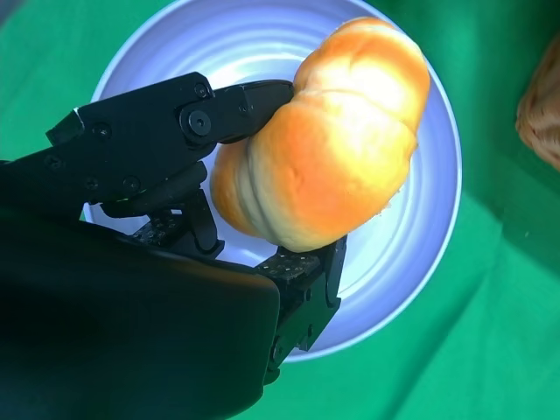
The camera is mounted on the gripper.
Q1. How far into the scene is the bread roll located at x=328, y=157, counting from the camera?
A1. 0.101 m.

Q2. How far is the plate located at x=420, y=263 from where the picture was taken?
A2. 0.199 m.

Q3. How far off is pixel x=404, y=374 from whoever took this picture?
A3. 0.209 m.

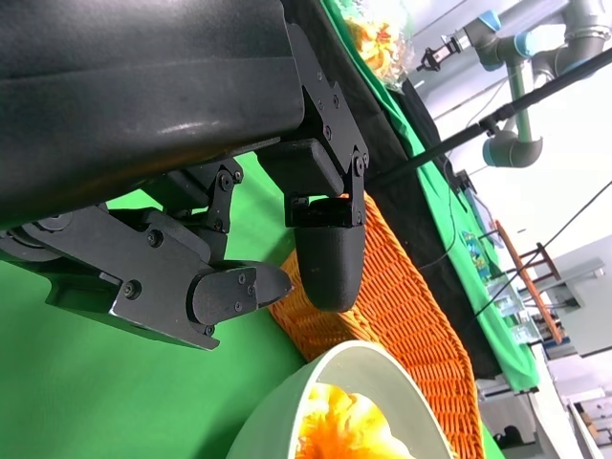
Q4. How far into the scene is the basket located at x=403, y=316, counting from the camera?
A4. 0.450 m.

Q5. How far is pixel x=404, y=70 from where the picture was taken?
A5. 0.888 m.

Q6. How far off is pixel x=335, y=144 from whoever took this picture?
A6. 0.128 m.

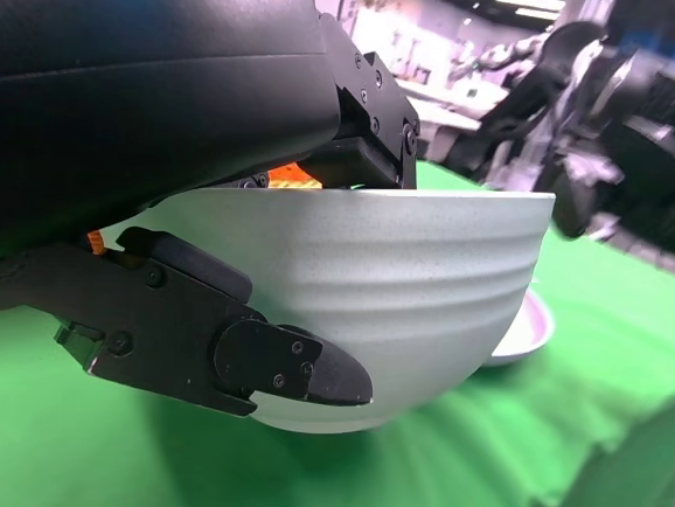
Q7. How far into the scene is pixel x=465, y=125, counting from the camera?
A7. 1.623 m.

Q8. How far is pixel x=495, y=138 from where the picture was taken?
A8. 2.098 m.

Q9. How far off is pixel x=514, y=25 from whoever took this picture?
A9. 5.132 m.

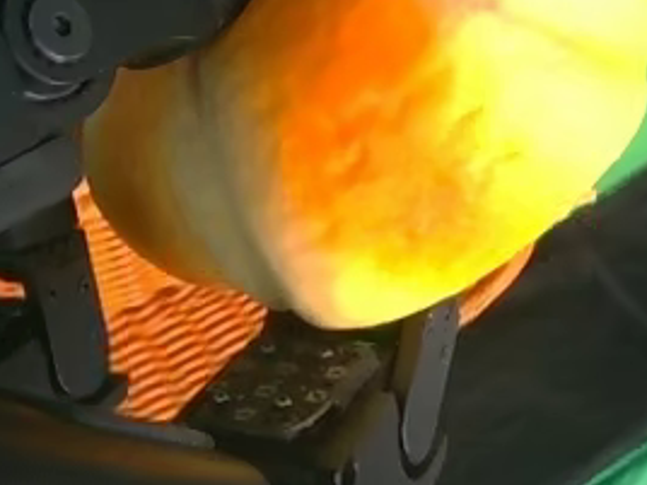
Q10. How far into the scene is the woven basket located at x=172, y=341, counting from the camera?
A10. 0.401 m.

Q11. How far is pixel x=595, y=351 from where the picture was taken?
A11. 0.981 m.

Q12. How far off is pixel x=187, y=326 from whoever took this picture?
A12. 0.406 m.

